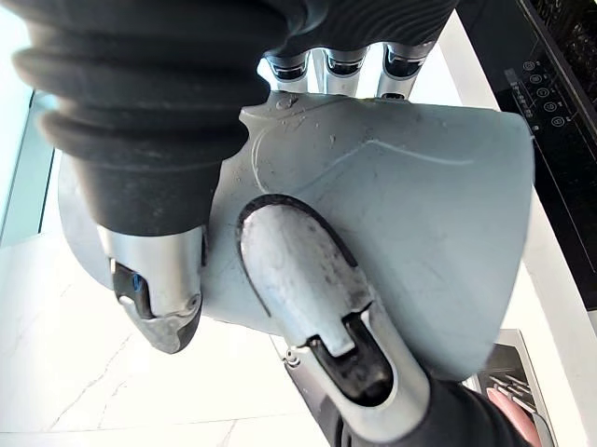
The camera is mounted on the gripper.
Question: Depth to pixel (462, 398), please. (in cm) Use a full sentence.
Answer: The distance between the lens and pixel (462, 398) is 7.0 cm.

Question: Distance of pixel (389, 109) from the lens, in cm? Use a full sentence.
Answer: Measured from the camera, pixel (389, 109) is 7.8 cm away.

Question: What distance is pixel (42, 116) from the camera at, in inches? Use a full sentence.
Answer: Relative to the camera, pixel (42, 116) sits at a depth of 1.9 in.

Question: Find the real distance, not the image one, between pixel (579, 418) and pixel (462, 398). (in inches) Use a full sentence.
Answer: In the real scene, pixel (579, 418) and pixel (462, 398) are separated by 12.2 in, point to point.

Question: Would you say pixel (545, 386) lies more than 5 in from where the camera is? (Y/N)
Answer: Y

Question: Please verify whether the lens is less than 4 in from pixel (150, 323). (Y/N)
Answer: Y

